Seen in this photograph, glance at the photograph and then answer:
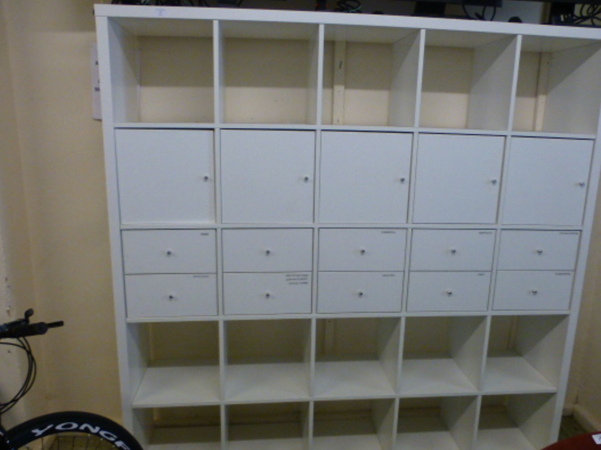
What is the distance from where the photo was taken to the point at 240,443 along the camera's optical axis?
2.30 metres

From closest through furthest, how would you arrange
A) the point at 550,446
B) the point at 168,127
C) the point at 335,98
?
the point at 550,446
the point at 168,127
the point at 335,98

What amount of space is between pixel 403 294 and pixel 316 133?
78cm

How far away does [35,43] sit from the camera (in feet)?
6.85

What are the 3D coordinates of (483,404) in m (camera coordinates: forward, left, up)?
(2.56, -1.04, -1.02)

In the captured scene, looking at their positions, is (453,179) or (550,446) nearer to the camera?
(550,446)

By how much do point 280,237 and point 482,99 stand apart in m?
1.13

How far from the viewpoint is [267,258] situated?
1.91 metres

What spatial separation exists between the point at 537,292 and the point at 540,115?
2.94 ft

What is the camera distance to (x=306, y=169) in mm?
1852

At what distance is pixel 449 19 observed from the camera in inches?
71.1

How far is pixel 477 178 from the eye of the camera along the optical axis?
1912 millimetres

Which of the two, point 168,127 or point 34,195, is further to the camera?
point 34,195

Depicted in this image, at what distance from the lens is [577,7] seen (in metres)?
2.19

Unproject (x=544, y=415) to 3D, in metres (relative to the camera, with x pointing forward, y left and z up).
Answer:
(2.20, -1.20, -0.94)

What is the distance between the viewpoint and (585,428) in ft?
8.06

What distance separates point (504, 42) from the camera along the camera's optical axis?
1.92 m

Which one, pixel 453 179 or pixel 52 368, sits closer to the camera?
pixel 453 179

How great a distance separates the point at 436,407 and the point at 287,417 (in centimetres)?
85

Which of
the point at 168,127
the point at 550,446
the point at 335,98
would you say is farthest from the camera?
the point at 335,98

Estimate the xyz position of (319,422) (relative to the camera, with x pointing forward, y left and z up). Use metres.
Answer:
(2.45, -0.10, -1.07)

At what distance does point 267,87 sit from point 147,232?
874 millimetres

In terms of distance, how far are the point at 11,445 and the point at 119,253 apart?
0.73m
